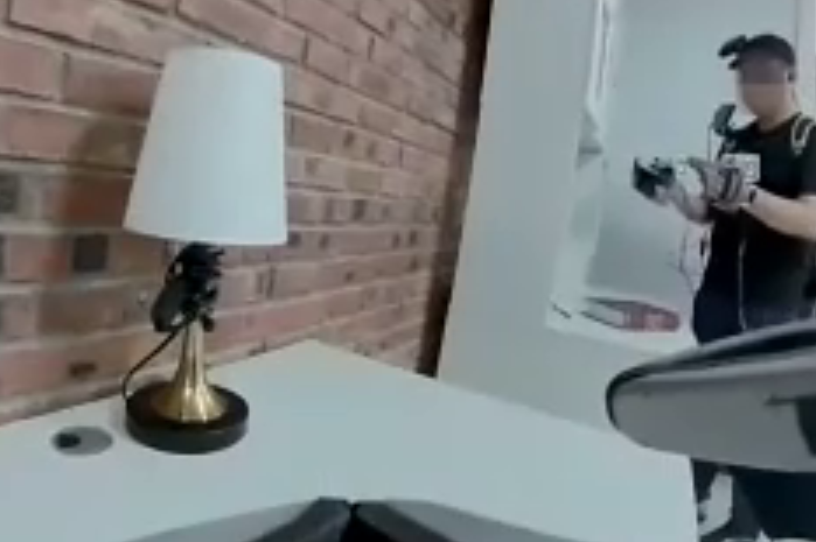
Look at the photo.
[request] The shade near (x=211, y=173) width?
[reply] ~0.125 m
[request] Estimate how far from the lens the shade near (x=211, y=173) is.
[reply] ~0.451 m
